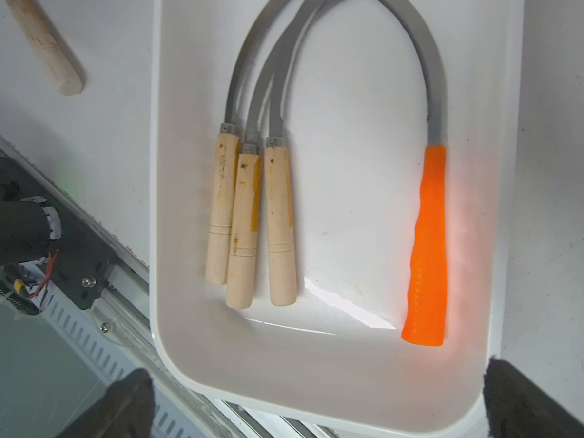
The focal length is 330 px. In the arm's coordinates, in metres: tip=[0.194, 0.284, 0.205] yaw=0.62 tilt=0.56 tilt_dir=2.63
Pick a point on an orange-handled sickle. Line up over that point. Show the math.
Orange-handled sickle: at (424, 327)
Spot straight below the gripper: (350, 265)
Error right in the picture ≈ 0.055 m
Error up in the picture ≈ -0.038 m
Picture right, in the arm's axes = (cos(yaw), sin(yaw)) = (cos(0.62), sin(0.62)) = (0.814, 0.581)
Picture up, in the arm's axes = (-sin(yaw), cos(yaw)) = (-0.581, 0.814)
Move = error right × picture right + error up × picture up = 0.055 × (0.814, 0.581) + (-0.038) × (-0.581, 0.814) = (0.067, 0.001) m
Goal = tip + move = (0.194, 0.284) + (0.067, 0.001) = (0.261, 0.285) m
Distance to move = √(0.067² + 0.001²) = 0.067 m
Already lined up (within 0.02 m)? 0.067 ≥ 0.02, so no
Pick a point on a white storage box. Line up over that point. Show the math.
White storage box: at (317, 360)
Spot straight below the gripper: (350, 265)
Error right in the picture ≈ -0.027 m
Error up in the picture ≈ -0.072 m
Picture right, in the arm's axes = (cos(yaw), sin(yaw)) = (cos(0.62), sin(0.62)) = (0.814, 0.581)
Picture up, in the arm's axes = (-sin(yaw), cos(yaw)) = (-0.581, 0.814)
Move = error right × picture right + error up × picture up = -0.027 × (0.814, 0.581) + (-0.072) × (-0.581, 0.814) = (0.020, -0.074) m
Goal = tip + move = (0.194, 0.284) + (0.020, -0.074) = (0.214, 0.210) m
Distance to move = √(0.020² + (-0.074)²) = 0.077 m
Already lined up (within 0.02 m)? 0.077 ≥ 0.02, so no
